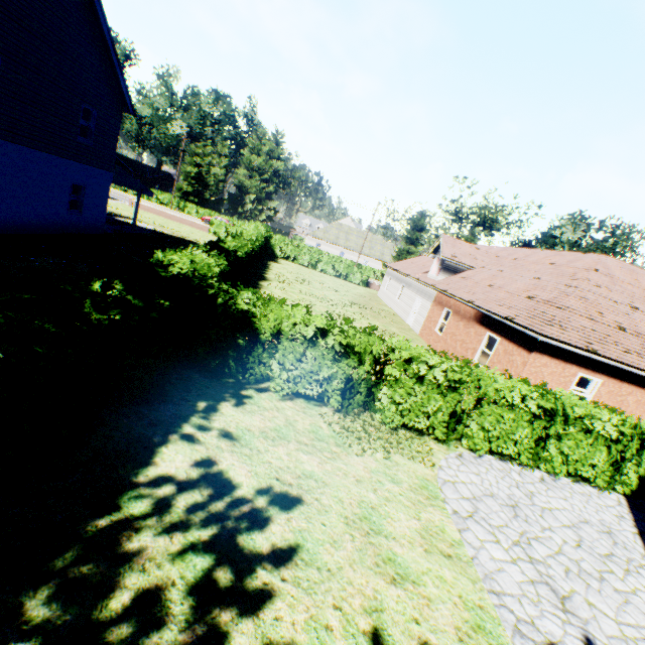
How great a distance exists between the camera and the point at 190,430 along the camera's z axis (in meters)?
6.02

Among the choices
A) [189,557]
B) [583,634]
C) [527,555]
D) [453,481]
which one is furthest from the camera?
[453,481]

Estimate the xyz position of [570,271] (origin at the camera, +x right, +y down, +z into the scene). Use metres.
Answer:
(12.16, -2.49, 15.78)

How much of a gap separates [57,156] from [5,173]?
106 inches

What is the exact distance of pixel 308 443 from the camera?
683 cm

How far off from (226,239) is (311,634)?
658 inches

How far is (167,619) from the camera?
3318 mm

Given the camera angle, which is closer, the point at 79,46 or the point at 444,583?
the point at 444,583

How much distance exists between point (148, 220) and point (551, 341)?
33.7 meters

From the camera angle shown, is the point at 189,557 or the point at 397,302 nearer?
the point at 189,557

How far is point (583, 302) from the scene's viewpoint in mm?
13312

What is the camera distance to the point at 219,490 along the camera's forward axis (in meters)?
5.00

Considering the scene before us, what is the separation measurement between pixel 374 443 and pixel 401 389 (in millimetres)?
1517

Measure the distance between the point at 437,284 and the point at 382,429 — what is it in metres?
15.8

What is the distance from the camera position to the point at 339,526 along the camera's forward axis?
5.11 m

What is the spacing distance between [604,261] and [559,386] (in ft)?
26.1

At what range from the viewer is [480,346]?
597 inches

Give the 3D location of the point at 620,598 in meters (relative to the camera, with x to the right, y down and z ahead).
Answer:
(5.24, 4.85, 5.68)

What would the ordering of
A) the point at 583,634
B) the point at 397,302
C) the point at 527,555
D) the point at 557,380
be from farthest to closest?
1. the point at 397,302
2. the point at 557,380
3. the point at 527,555
4. the point at 583,634

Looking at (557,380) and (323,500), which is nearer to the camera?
(323,500)

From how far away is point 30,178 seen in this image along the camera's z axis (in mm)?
13375

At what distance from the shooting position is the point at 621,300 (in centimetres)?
1423

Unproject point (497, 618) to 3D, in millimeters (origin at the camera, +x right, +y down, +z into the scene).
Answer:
(2465, 4170, 4547)
